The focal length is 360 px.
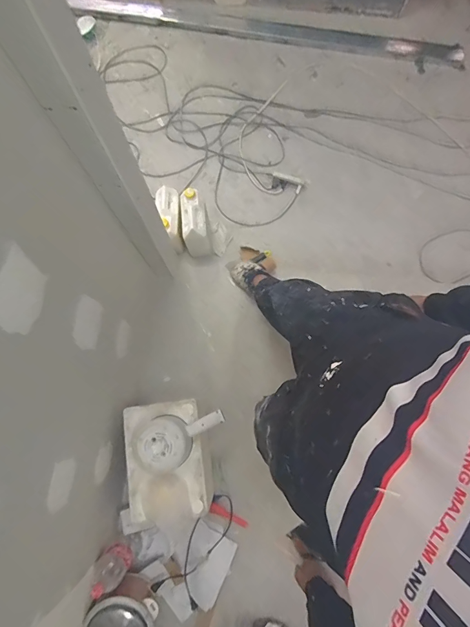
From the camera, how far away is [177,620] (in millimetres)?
1284

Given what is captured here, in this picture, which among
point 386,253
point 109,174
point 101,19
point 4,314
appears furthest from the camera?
point 101,19

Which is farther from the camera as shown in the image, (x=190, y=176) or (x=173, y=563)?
(x=190, y=176)

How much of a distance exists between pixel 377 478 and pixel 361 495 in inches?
0.84

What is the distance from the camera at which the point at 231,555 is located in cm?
132.8

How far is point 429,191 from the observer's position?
5.296 feet

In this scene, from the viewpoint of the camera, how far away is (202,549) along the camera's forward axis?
1.33m

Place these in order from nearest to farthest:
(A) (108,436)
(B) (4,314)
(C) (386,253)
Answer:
1. (B) (4,314)
2. (A) (108,436)
3. (C) (386,253)

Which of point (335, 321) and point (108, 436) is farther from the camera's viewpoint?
point (108, 436)

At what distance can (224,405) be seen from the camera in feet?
4.57

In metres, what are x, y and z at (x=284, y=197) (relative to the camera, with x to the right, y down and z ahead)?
(0.223, -0.523, 1.628)

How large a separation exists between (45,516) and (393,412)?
0.80m

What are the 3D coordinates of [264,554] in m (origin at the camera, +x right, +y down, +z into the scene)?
(0.108, 0.887, 1.329)

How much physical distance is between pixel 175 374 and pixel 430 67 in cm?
182.6

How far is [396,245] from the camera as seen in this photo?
157.5 centimetres

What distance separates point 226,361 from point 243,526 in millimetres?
617

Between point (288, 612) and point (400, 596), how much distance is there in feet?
4.49

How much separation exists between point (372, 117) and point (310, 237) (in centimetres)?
65.5

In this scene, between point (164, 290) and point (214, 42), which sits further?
point (214, 42)

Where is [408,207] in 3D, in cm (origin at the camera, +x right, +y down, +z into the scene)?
(77.4, -47.4, 161.2)

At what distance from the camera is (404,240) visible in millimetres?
1575

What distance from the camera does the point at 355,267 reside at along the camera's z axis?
1.57 metres

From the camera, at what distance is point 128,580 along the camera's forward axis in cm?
118.9
